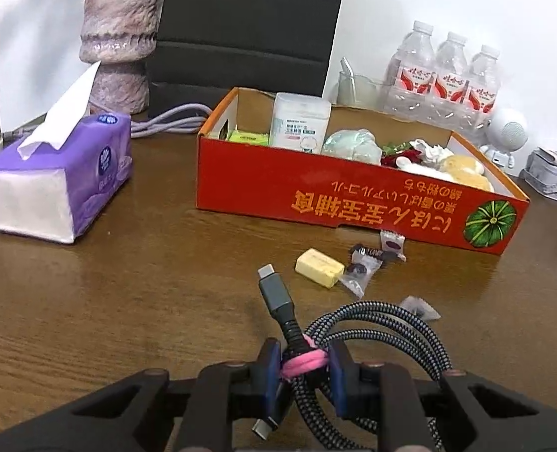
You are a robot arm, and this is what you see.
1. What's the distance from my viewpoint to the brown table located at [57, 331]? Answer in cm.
19.6 centimetres
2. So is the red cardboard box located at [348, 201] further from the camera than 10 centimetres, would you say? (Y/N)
Y
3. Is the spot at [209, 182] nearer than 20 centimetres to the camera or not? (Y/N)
N
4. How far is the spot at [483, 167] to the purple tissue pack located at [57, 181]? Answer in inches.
17.7 inches
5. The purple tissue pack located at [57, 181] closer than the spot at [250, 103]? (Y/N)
Y
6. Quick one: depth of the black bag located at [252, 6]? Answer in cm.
45.0 centimetres
